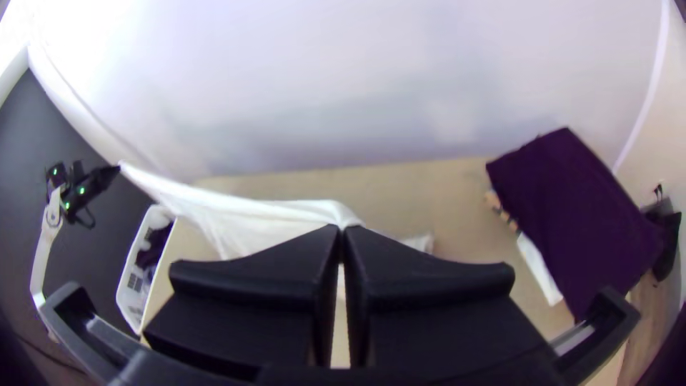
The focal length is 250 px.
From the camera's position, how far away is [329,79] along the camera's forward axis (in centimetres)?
47.3

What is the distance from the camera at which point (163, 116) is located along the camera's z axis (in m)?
0.65

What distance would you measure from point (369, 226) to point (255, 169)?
1.721 ft

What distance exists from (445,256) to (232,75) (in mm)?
563

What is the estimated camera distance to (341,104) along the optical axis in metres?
0.52

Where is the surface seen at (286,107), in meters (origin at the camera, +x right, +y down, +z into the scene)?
(-0.133, -0.132, 0.556)

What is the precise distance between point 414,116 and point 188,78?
56.0 centimetres

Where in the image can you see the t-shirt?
[265, 217]

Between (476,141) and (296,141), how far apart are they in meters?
0.46

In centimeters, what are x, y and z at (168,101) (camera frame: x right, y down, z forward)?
(-52.9, -18.9, 58.5)

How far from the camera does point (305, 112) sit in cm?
55.7

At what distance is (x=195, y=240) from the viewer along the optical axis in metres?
0.61

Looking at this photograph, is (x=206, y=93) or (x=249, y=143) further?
(x=249, y=143)

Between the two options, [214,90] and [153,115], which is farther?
[153,115]

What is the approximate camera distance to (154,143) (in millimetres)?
798

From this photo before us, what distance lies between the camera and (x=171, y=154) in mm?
851

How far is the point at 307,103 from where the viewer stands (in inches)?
21.02

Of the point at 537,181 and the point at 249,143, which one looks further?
the point at 249,143
